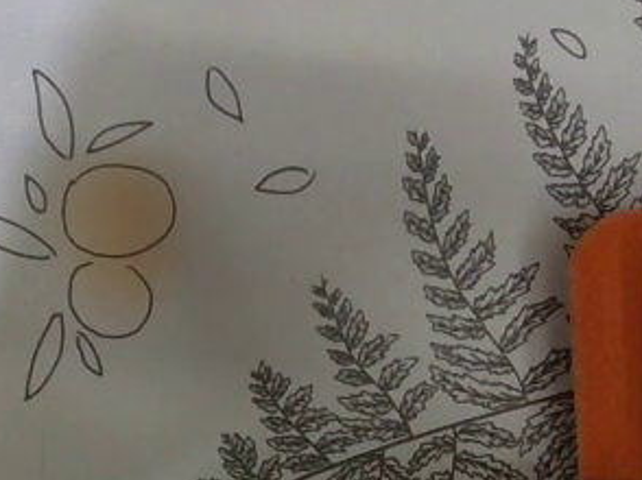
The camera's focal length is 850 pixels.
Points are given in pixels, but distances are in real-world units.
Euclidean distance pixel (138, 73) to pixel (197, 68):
7 millimetres
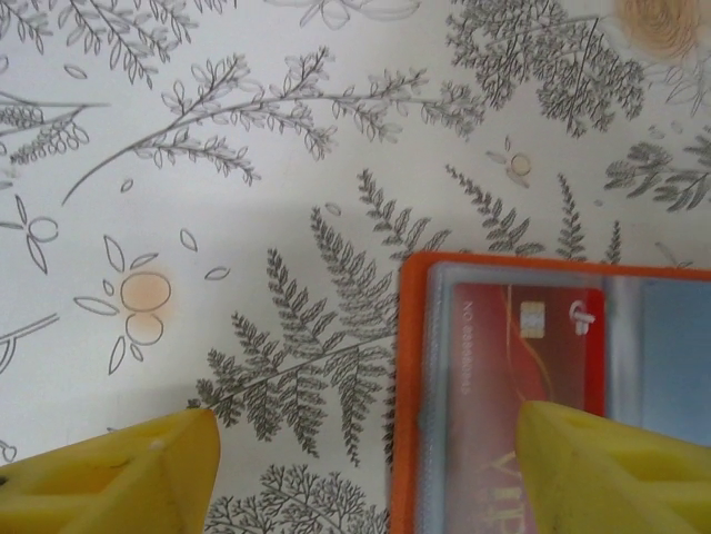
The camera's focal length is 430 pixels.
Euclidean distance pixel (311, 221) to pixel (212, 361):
49 millimetres
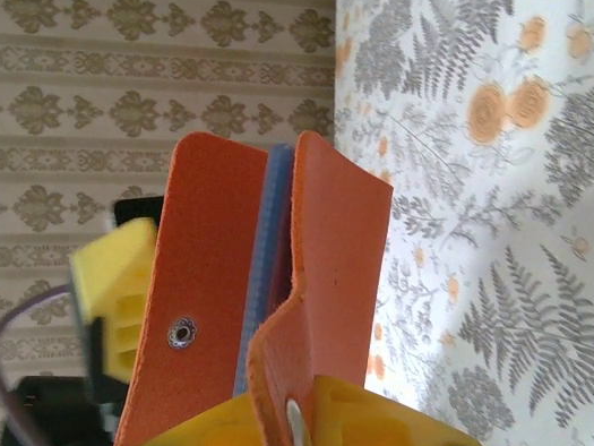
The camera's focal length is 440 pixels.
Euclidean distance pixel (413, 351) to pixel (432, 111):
216 millimetres
